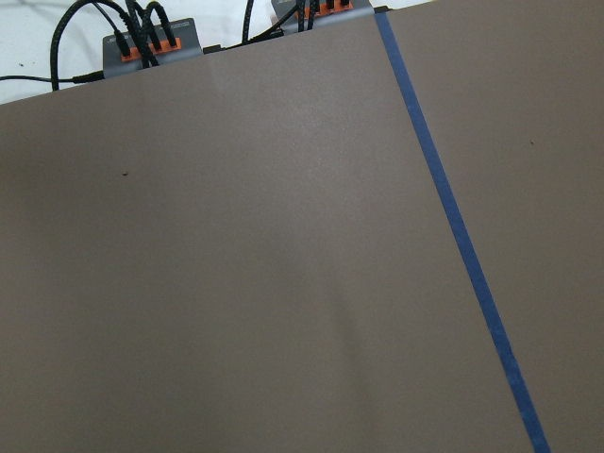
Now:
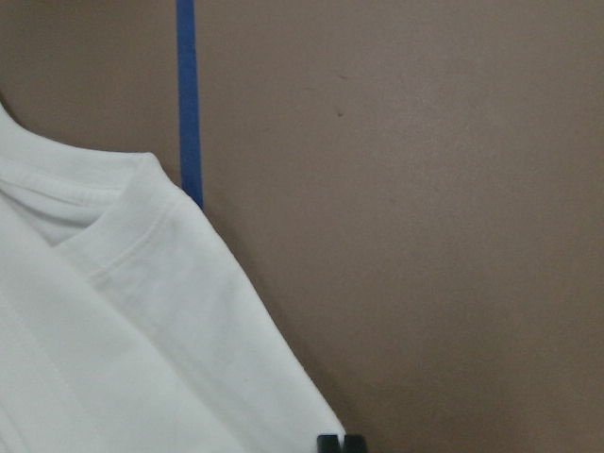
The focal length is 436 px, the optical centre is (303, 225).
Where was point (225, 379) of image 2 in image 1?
out of view
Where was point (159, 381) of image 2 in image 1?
out of view
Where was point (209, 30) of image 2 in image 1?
out of view
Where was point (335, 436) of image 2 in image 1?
out of view
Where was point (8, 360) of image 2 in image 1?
out of view
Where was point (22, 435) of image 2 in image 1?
out of view
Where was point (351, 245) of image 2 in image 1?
out of view
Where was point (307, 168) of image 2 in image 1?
out of view
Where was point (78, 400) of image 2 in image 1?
out of view
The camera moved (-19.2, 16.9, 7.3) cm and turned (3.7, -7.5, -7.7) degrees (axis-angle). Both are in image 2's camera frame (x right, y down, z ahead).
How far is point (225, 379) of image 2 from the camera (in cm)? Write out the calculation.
In image 1: out of view, so can't triangulate
Depth by eye ≈ 18.3 cm
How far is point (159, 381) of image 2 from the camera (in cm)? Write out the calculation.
In image 1: out of view, so can't triangulate
Depth by eye ≈ 18.4 cm
